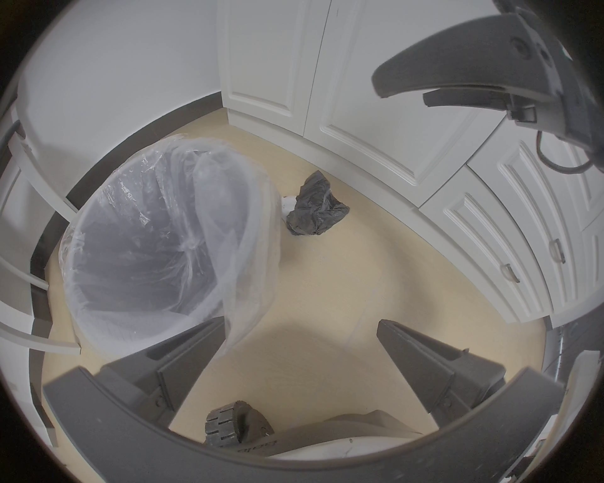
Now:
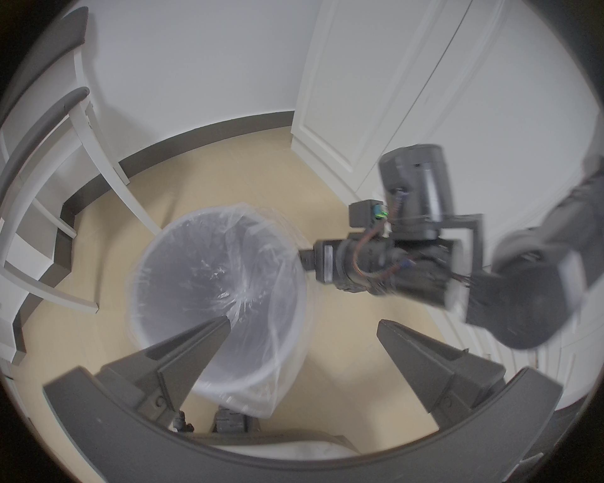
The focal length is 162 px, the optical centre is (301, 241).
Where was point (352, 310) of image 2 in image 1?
[339, 258]
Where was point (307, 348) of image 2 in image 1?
[298, 317]
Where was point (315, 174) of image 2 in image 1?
[260, 138]
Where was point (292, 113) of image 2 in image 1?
[219, 93]
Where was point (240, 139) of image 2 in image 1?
[176, 133]
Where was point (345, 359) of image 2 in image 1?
[350, 317]
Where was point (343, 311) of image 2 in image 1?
[328, 262]
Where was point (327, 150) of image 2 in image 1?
[261, 106]
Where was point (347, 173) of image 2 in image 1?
[287, 119]
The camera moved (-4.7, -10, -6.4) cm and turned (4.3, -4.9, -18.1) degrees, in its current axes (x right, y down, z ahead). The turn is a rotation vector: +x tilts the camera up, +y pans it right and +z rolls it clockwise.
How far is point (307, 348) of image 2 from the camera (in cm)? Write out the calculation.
Match in image 1: (298, 317)
Lens distortion: too large to triangulate
Estimated depth ≈ 36.9 cm
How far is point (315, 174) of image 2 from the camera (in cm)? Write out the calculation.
Match in image 1: (260, 138)
Lens distortion: too large to triangulate
Estimated depth ≈ 65.8 cm
